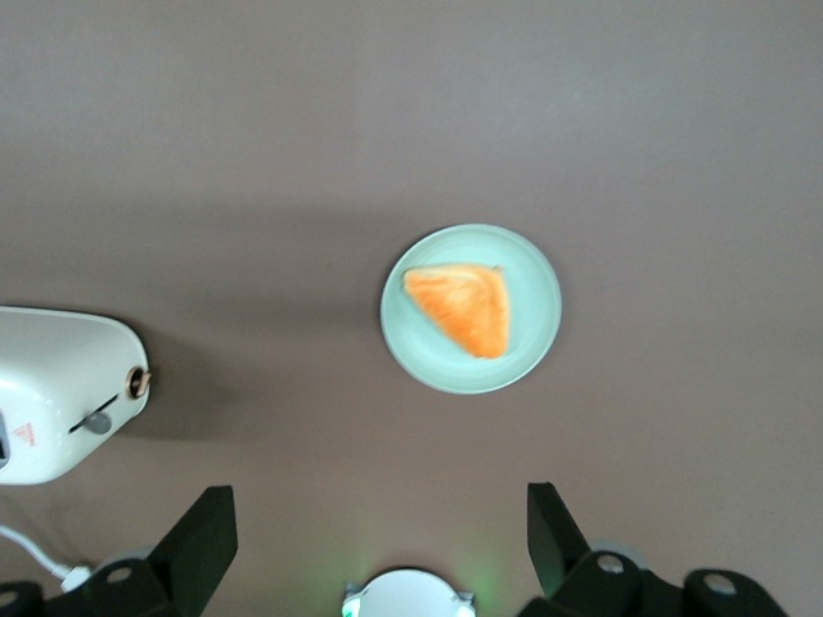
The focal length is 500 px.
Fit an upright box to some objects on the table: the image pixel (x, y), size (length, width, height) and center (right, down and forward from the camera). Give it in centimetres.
1. light green plate: [417, 345]; [20.3, 19.6, 1.6]; [6.8, 0.4, 57.8] cm

